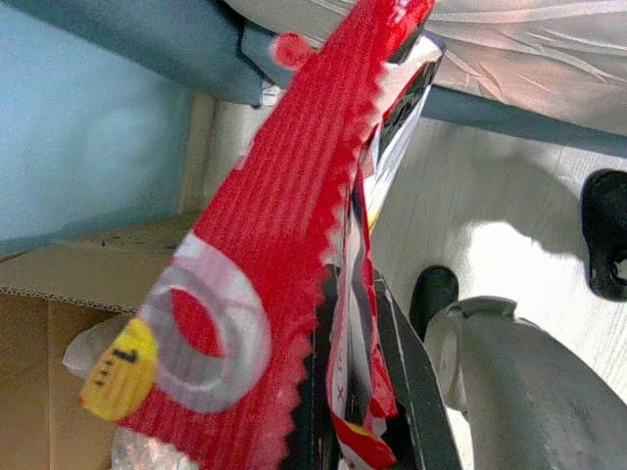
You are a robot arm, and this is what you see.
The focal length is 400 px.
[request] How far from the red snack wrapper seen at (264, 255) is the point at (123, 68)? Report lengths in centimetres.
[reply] 45.2 cm.
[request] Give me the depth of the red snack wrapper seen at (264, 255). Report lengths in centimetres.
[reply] 6.7 cm.
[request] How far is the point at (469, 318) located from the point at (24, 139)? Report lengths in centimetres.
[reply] 41.2 cm.
